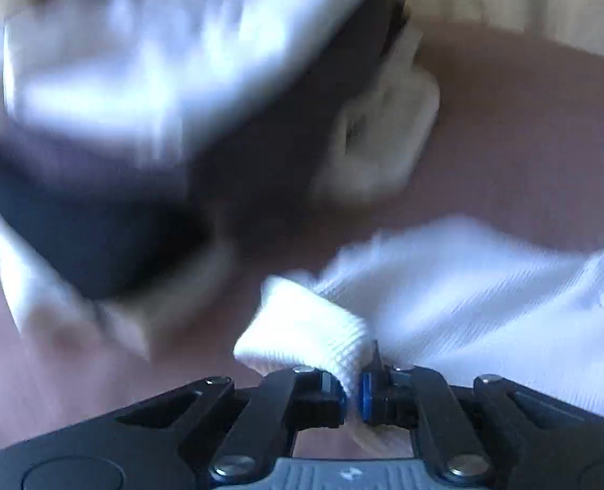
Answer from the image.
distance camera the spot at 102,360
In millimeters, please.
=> 194
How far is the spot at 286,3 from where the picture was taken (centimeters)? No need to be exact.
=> 29
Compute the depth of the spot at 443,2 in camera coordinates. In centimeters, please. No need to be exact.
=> 79
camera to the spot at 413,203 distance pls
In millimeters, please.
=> 269
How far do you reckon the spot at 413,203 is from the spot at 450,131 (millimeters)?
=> 117
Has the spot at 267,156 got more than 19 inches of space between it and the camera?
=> No
